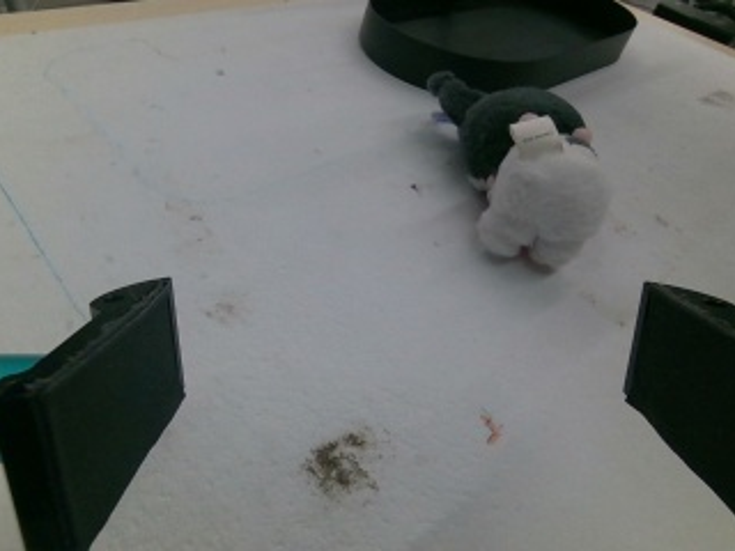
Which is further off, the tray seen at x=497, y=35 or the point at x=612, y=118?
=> The tray seen at x=497, y=35.
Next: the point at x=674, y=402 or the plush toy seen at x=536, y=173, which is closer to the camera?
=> The point at x=674, y=402.
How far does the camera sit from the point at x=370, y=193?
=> 25.6 centimetres.
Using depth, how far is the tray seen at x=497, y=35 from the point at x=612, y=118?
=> 14.4 centimetres.
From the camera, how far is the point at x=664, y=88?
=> 46.0 centimetres.
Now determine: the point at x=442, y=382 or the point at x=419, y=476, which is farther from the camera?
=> The point at x=442, y=382.
